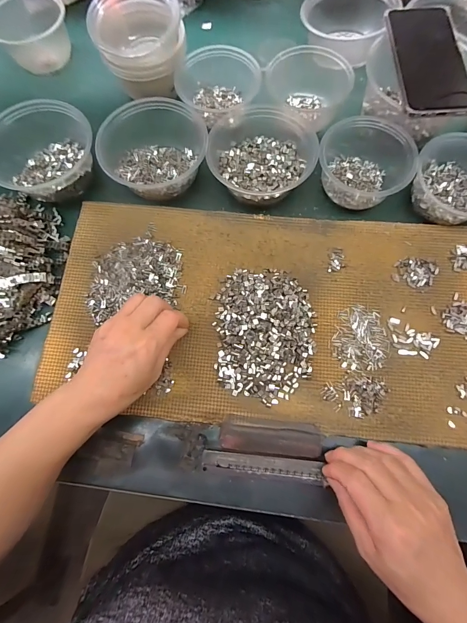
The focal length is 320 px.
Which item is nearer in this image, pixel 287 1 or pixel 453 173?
pixel 453 173

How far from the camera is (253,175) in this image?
1.338ft

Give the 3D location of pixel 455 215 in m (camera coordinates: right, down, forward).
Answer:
(0.273, -0.118, 0.390)

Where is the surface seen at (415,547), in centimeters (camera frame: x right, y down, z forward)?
(13.5, 17.5, 23.5)

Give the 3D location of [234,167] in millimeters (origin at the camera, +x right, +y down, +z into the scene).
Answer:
(2, -189, 416)

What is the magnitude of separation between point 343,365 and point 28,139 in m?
0.518

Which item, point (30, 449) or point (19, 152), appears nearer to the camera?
point (30, 449)

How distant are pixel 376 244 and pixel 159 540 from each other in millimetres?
447

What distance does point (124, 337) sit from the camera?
292 mm

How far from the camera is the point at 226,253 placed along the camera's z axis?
40.6 cm

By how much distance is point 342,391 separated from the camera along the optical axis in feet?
1.146

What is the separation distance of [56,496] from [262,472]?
31.48 inches

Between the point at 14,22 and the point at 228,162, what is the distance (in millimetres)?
442

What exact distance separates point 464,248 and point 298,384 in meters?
0.269

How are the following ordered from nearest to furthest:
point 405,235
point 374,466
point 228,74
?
point 374,466
point 405,235
point 228,74

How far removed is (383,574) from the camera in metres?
0.250

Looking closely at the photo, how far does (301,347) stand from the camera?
0.361 meters

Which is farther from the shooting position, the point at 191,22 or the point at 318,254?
the point at 191,22

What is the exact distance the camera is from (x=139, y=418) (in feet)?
1.156

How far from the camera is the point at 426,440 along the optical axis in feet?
1.104

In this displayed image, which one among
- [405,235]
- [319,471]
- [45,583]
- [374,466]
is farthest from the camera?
[45,583]

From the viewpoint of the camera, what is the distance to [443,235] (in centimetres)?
40.4

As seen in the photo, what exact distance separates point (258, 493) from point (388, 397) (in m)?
0.173
